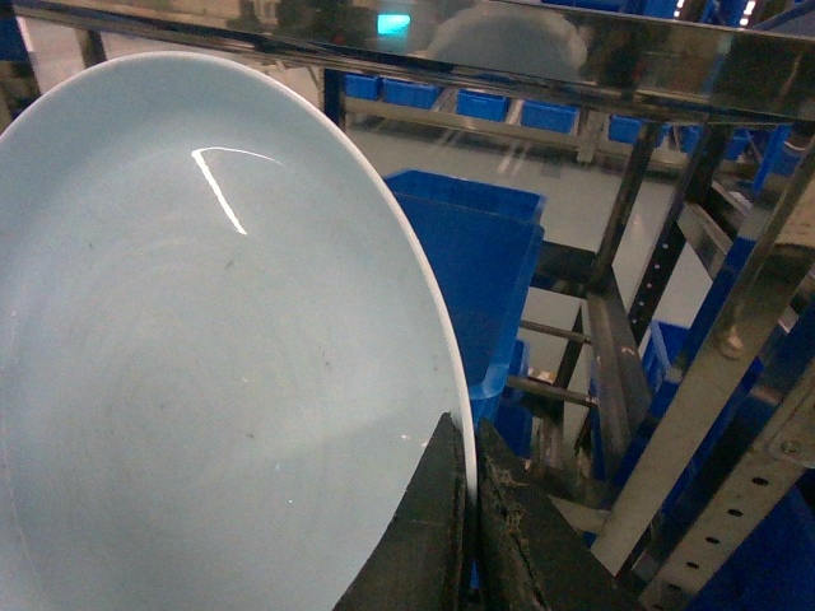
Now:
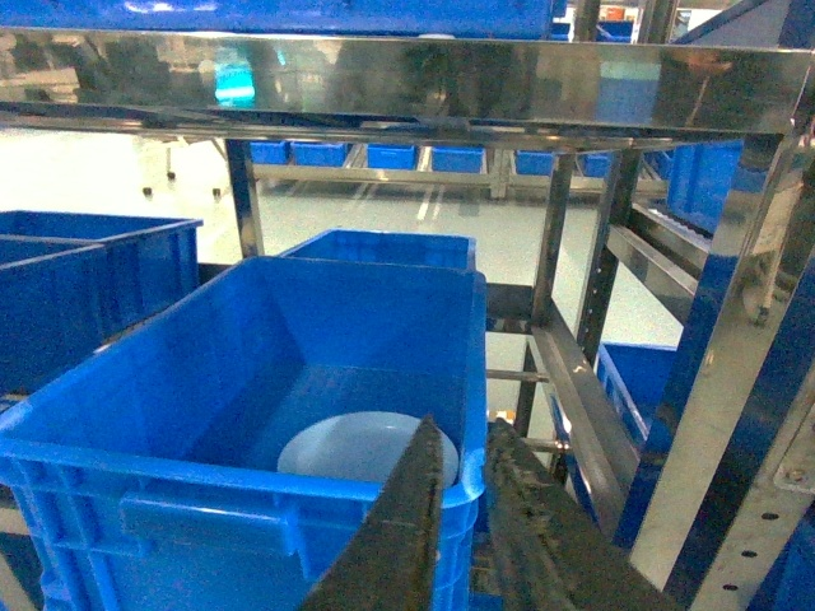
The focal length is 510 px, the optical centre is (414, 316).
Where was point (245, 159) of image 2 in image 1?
[339, 91]
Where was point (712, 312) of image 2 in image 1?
[730, 281]
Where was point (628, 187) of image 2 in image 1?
[711, 165]
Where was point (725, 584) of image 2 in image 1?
[708, 537]
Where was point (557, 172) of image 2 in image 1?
[641, 140]
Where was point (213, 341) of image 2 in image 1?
hidden
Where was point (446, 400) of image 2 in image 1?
[489, 339]
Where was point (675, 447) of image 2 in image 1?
[677, 397]
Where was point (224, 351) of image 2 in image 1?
hidden
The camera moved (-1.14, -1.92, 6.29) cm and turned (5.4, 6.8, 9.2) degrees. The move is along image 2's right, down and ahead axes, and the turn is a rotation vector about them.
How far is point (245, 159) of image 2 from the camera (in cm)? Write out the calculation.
Match in image 1: (339, 91)
Lens distortion: small
With the camera's turn undone = (339, 91) rotated by (-5.4, -6.8, -9.2) degrees = (248, 160)
Disparity in x = 248 − 245 = 3 px, too small to triangulate
Estimated depth ≈ 106.8 cm
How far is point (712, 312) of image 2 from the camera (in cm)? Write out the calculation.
Match in image 1: (730, 281)
Lens distortion: small
With the camera's turn undone = (730, 281) rotated by (-5.4, -6.8, -9.2) degrees = (645, 288)
Disparity in x = 645 − 712 = -67 px
Pixels from centre = 645 − 414 = 231 px
Depth = (focal length × move right − pixels from centre × move ahead) / disparity = (510 × (-1.14) − 231 × 6.29) / (-67) = (-581.4 − 1452.99) / (-67) = -2034.39 / (-67) = 30.4 cm
